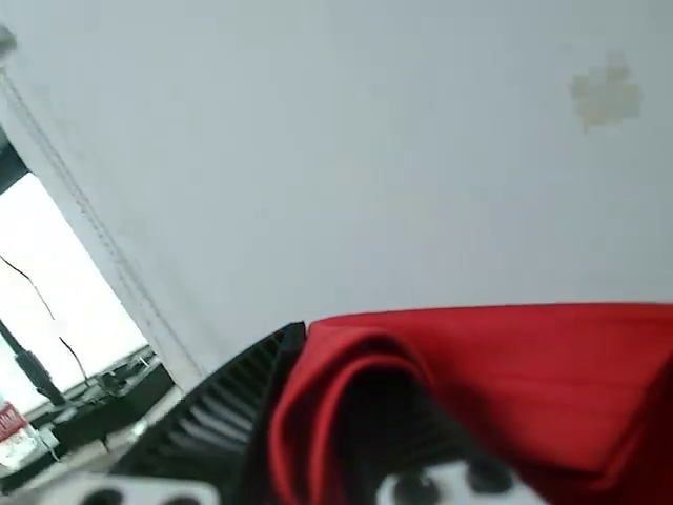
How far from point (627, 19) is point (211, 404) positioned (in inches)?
18.51

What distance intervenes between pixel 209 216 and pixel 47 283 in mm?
1285

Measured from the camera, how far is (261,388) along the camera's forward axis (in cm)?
10.6

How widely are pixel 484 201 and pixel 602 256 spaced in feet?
0.41

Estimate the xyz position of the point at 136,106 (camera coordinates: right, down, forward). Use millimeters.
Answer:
(-234, -174, 564)

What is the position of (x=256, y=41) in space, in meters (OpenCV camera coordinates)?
(-0.082, -0.223, 0.502)

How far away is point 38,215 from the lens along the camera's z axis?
4.986 feet

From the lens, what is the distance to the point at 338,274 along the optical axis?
0.55 m

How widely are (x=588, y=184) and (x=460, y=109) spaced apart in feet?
0.46

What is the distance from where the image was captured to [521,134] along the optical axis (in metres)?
0.45

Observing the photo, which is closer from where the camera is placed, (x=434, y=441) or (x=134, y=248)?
(x=434, y=441)

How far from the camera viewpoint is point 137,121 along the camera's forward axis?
56.9cm

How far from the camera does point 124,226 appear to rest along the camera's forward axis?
0.62 meters

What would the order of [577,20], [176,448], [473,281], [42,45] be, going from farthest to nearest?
[42,45] > [473,281] > [577,20] > [176,448]

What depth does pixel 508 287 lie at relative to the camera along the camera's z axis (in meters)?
0.50

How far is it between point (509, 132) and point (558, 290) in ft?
0.55

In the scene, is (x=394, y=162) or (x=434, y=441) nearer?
(x=434, y=441)

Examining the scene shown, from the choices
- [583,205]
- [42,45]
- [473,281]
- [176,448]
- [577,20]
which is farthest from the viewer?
[42,45]

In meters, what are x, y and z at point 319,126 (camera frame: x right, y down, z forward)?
(-0.016, -0.136, 0.508)

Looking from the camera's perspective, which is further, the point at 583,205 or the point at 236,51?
the point at 236,51

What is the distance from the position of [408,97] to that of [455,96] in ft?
0.15

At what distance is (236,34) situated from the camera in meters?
0.51

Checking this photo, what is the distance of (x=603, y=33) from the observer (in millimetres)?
411
